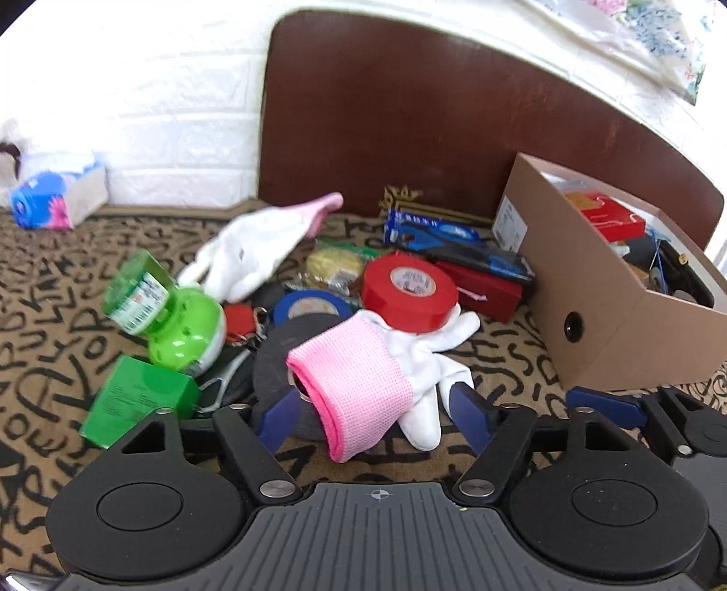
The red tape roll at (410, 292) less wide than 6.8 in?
Yes.
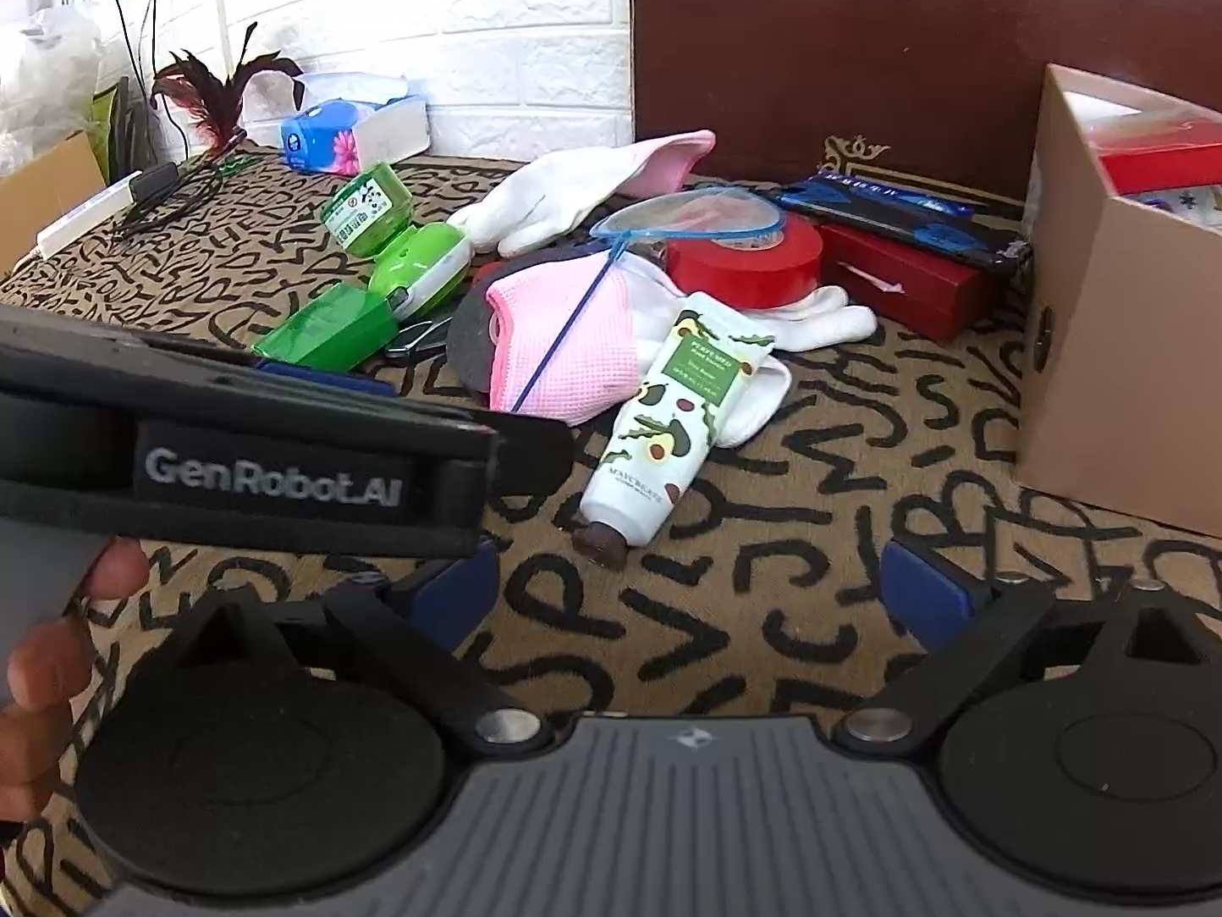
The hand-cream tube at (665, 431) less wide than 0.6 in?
No.
